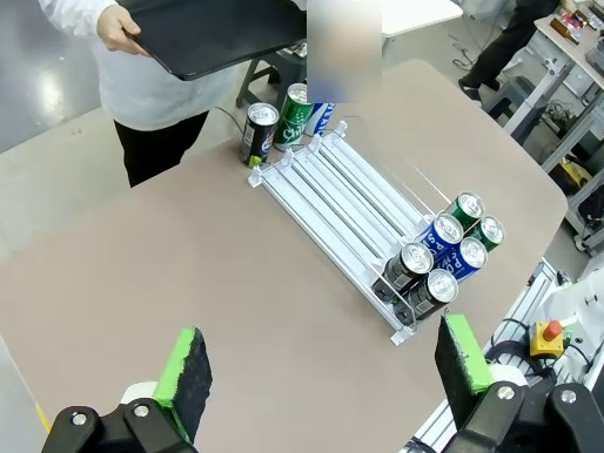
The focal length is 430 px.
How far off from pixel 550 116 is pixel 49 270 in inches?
125.49

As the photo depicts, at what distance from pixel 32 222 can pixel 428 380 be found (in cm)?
154.5

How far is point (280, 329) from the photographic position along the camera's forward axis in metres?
0.620

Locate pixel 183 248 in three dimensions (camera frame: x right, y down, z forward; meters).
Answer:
(-0.182, 0.034, 0.641)

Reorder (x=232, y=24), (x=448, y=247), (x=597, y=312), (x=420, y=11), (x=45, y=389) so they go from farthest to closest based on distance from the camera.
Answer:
(x=420, y=11) > (x=597, y=312) > (x=232, y=24) > (x=448, y=247) > (x=45, y=389)

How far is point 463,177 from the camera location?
0.899 meters

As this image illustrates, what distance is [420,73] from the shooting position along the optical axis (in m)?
1.071

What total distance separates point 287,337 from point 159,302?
0.639 feet

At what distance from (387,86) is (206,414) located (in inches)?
32.69

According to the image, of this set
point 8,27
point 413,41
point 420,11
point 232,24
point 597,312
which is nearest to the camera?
point 232,24

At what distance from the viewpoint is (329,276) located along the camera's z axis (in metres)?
0.686

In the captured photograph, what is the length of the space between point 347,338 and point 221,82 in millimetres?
673

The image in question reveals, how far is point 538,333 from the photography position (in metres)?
0.853

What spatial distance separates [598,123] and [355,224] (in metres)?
1.759

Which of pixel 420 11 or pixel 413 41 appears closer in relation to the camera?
pixel 420 11

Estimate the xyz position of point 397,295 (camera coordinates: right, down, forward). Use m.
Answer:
(0.148, 0.106, 0.642)

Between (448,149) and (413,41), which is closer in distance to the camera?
(448,149)

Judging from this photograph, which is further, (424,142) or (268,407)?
(424,142)

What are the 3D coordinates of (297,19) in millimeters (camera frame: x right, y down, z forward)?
(-6, -391, 740)

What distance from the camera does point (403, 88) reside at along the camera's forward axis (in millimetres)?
1009

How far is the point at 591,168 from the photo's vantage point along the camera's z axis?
7.335 ft

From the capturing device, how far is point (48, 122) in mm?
1717

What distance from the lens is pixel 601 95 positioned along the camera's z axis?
70.54 inches
